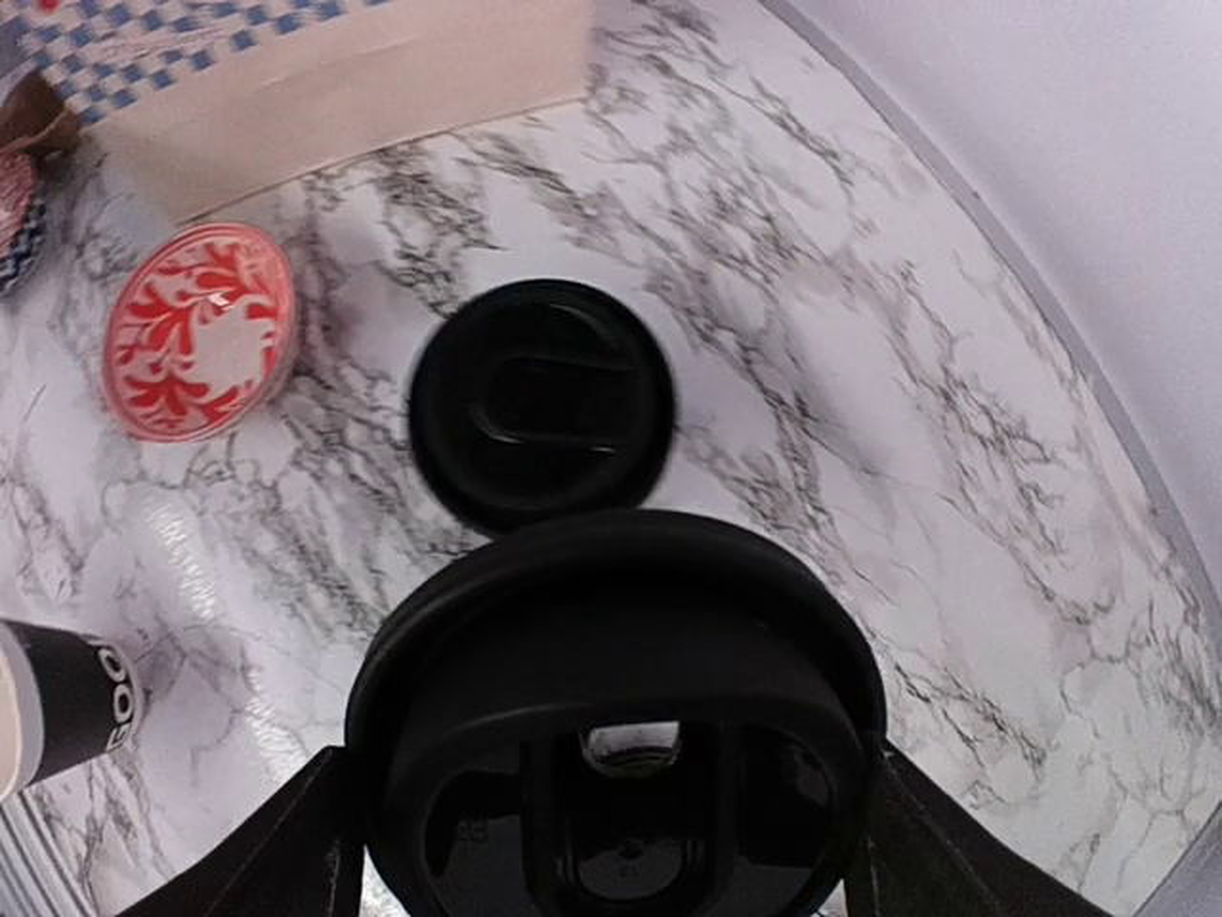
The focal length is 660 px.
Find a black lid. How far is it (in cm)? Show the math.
Pixel: (541, 411)
Edges: (408, 428), (668, 374)
Size in the image = √((668 − 408)² + (428 − 374)²) = 266 px
True size ≈ 8.3 cm
Distance from the camera = focal length × true size / size in the image = 660 × 8.3 / 266 = 20.6 cm
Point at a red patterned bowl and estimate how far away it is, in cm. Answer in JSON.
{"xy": [201, 335], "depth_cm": 31.1}
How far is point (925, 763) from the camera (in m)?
0.290
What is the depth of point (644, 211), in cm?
35.5
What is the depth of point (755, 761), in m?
0.078
